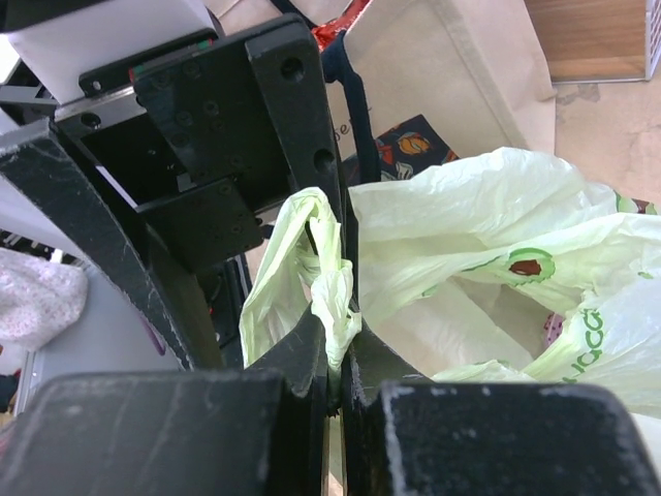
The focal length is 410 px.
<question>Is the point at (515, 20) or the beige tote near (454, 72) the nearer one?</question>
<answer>The beige tote near (454, 72) is nearer the lens.</answer>
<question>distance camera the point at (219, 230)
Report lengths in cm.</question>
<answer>Estimated at 17.1 cm.</answer>
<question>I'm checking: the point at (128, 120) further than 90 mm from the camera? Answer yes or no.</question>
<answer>Yes</answer>
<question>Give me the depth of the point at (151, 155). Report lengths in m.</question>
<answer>The point at (151, 155) sits about 0.147 m away.</answer>
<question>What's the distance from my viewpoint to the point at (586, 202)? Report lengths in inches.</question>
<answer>7.5 in or so.</answer>
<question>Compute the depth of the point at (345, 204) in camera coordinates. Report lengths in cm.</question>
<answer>Somewhere near 15.8 cm.</answer>
